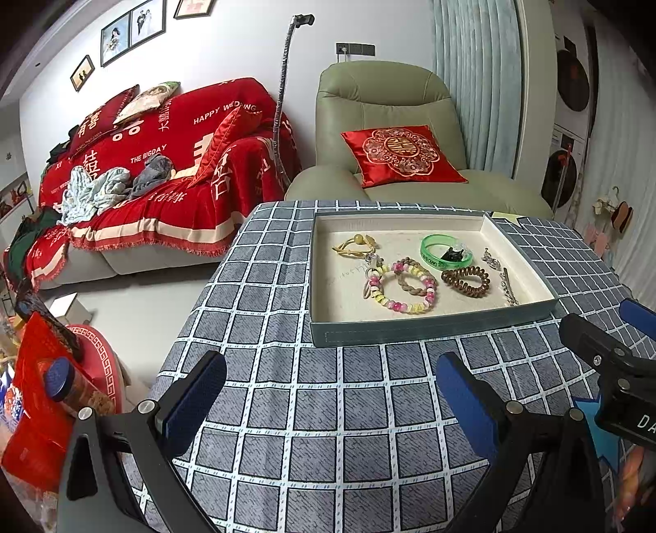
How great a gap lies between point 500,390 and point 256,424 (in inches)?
8.38

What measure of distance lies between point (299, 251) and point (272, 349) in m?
0.162

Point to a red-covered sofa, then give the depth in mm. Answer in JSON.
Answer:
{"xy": [157, 212], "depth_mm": 841}

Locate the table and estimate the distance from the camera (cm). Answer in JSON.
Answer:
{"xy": [320, 430], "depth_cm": 16.9}

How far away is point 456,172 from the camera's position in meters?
0.852

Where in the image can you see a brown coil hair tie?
(465, 281)

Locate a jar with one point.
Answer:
(61, 386)

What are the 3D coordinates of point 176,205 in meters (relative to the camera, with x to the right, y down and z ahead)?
(-0.621, -0.303, 0.849)

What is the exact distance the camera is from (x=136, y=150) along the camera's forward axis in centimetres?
110.1

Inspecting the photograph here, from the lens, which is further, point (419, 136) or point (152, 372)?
point (419, 136)

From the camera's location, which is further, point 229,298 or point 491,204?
point 491,204

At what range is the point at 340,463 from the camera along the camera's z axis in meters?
0.147

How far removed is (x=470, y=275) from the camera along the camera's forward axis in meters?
0.292

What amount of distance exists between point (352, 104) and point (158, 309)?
1.383m

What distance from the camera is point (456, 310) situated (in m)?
0.250

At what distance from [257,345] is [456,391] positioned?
0.193 metres

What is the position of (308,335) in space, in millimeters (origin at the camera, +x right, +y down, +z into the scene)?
(-22, 53, 240)

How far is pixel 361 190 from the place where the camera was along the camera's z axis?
0.769m

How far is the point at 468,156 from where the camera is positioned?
3.711 ft

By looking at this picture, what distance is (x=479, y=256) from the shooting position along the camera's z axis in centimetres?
32.7

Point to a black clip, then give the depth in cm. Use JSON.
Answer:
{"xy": [456, 253], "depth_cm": 29.8}

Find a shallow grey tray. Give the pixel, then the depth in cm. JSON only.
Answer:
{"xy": [430, 328], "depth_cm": 21.6}

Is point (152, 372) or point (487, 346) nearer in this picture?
point (487, 346)
